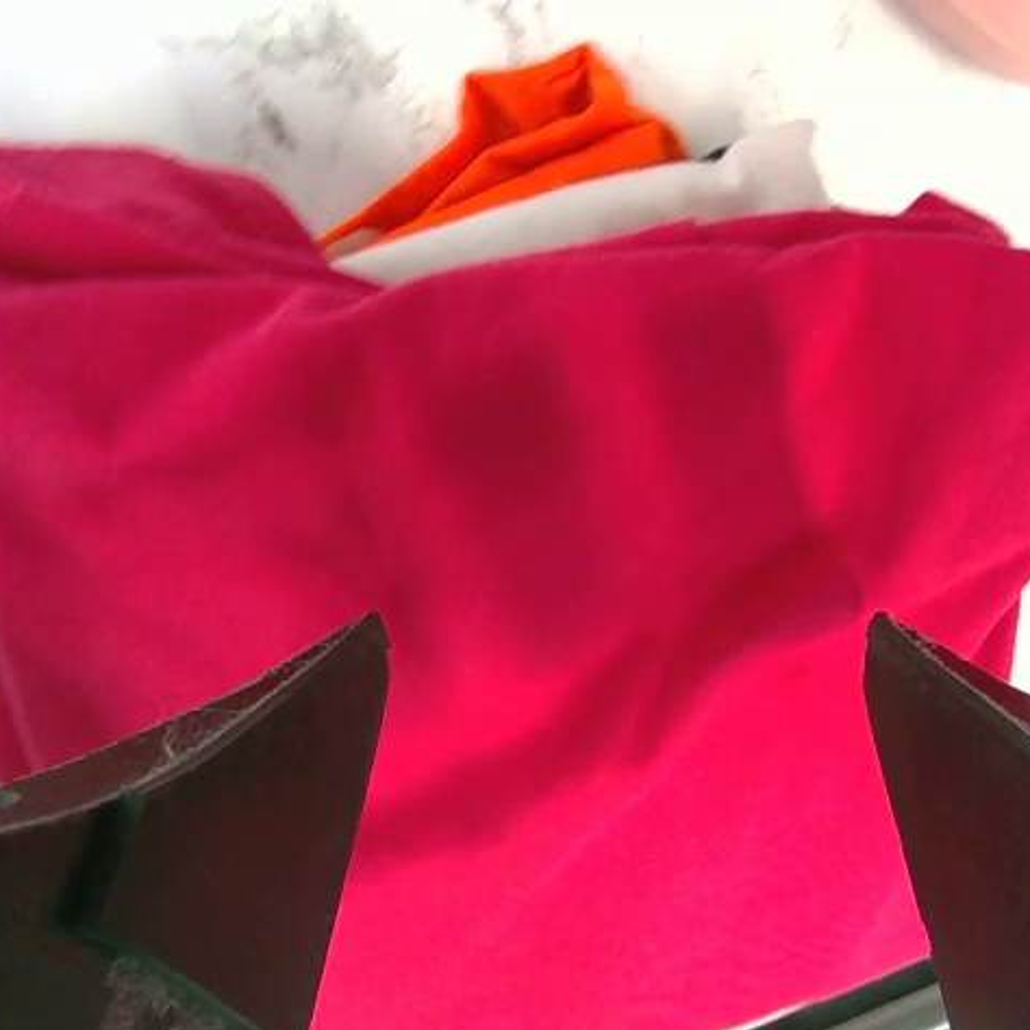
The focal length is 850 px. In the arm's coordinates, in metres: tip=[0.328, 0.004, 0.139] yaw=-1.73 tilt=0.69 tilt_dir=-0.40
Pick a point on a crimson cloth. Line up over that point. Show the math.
Crimson cloth: pixel (626, 479)
Spot straight below the gripper: (608, 614)
Error right in the picture ≈ 0.004 m
Error up in the picture ≈ 0.026 m
Picture right, in the arm's axes = (cos(yaw), sin(yaw)) = (cos(-1.73), sin(-1.73)) = (-0.159, -0.987)
Picture up, in the arm's axes = (-sin(yaw), cos(yaw)) = (0.987, -0.159)
Move = error right · picture right + error up · picture up = 0.004 · (-0.159, -0.987) + 0.026 · (0.987, -0.159) = (0.025, -0.008) m
New position = tip + move = (0.328, 0.004) + (0.025, -0.008) = (0.353, -0.004) m
Distance to move = √(0.025² + (-0.008)²) = 0.026 m
Lined up to begin with (within 0.02 m)? 0.026 ≥ 0.02, so no
